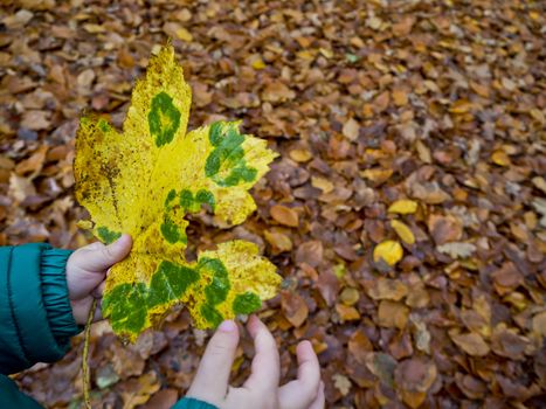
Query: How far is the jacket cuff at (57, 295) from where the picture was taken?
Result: 34.1 cm
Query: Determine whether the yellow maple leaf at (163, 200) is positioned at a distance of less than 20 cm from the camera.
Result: no
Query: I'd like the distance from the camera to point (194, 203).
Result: 25.5 cm
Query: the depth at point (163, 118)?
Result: 26.2 cm
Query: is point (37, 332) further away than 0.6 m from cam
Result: no
